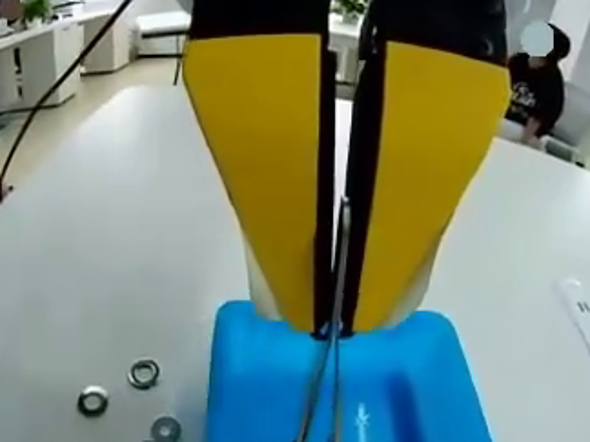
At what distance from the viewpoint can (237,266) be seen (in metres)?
0.280

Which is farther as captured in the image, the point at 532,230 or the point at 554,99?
the point at 554,99

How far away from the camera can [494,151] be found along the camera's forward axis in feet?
2.009

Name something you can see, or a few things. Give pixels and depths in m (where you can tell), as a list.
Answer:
- tub (432,404): 0.176 m
- tweezers (323,384)

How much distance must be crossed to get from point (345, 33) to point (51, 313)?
210.8 cm

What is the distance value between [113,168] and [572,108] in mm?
2266

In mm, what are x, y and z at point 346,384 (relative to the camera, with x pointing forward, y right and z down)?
(203, 29, 93)

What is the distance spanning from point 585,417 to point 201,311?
0.288 m

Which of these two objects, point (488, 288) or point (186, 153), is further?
point (186, 153)

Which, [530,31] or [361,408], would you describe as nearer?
[361,408]

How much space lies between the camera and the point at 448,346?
7.02 inches

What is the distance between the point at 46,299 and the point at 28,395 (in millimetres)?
79

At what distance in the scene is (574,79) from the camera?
2.945m

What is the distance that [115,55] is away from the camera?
11.484 feet

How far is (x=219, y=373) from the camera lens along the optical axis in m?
0.166

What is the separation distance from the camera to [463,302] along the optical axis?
0.910 feet

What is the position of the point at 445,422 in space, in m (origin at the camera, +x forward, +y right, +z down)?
(0.160, 0.074, 0.097)

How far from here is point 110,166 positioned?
39.1 centimetres
